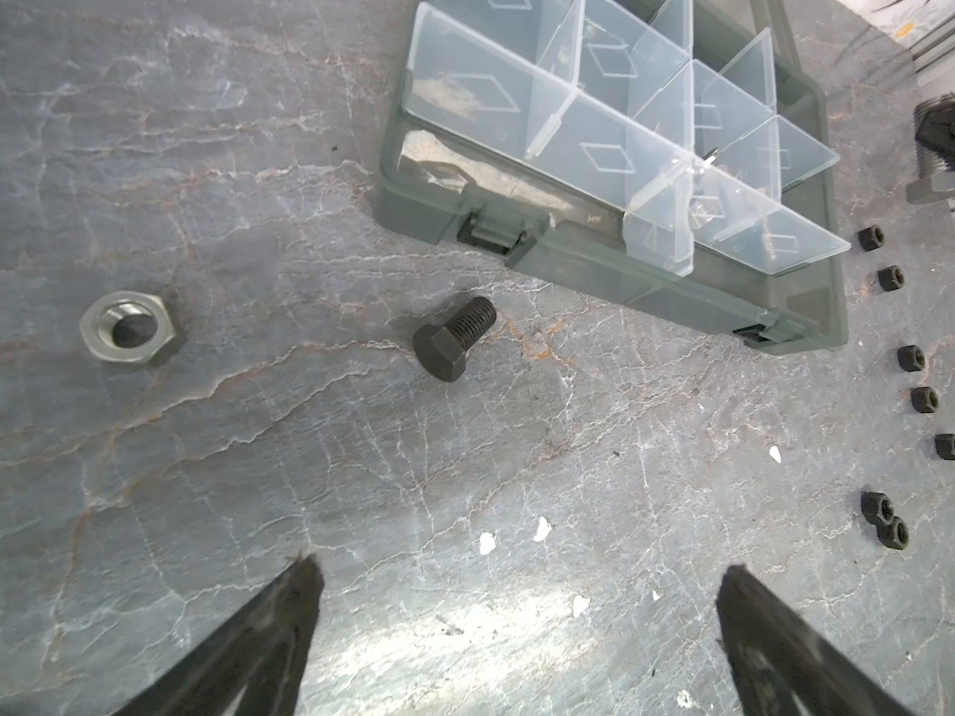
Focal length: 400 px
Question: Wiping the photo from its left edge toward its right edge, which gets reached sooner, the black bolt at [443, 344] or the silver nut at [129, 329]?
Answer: The silver nut.

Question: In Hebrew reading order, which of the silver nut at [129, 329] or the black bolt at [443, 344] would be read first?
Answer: The black bolt.

